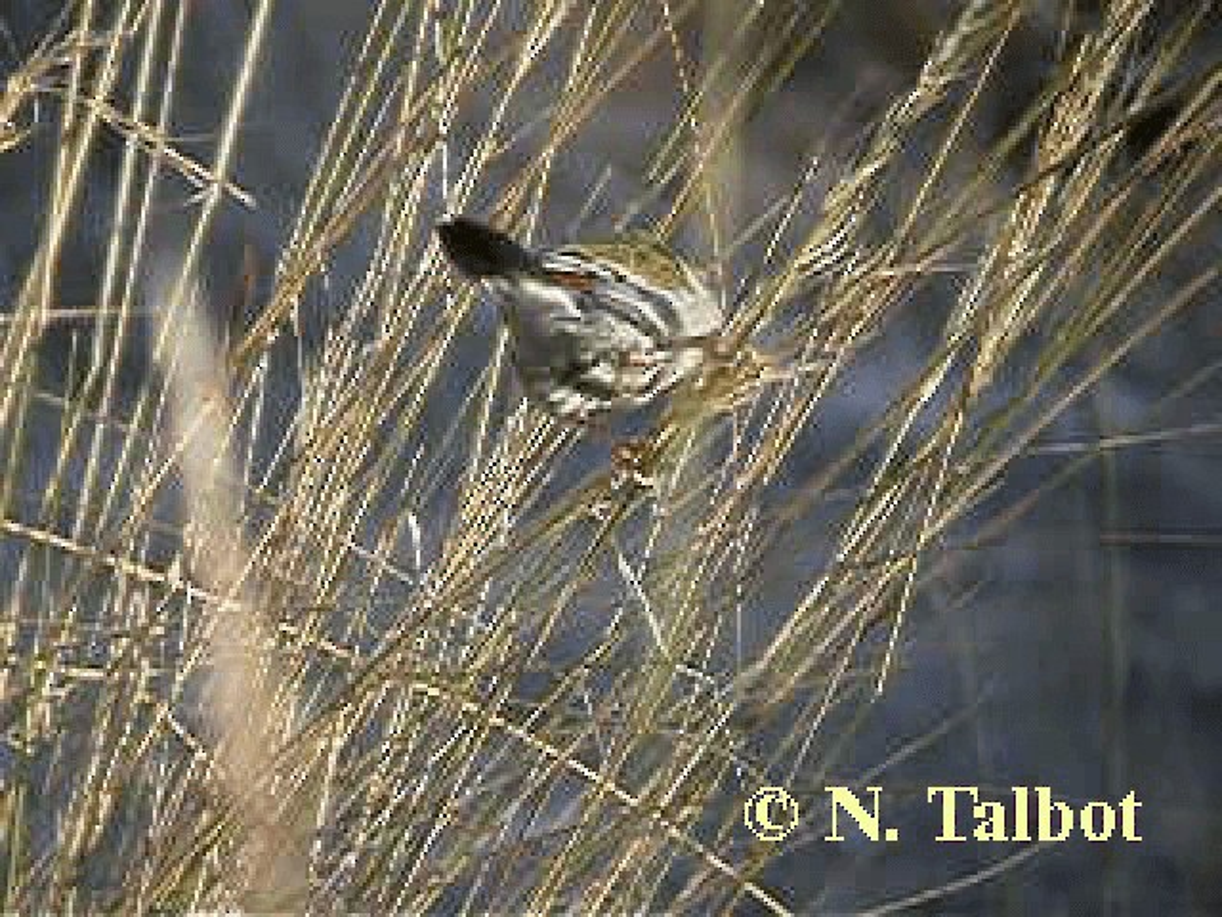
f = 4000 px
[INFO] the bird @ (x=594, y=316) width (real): 54 mm
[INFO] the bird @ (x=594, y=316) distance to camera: 1114 mm
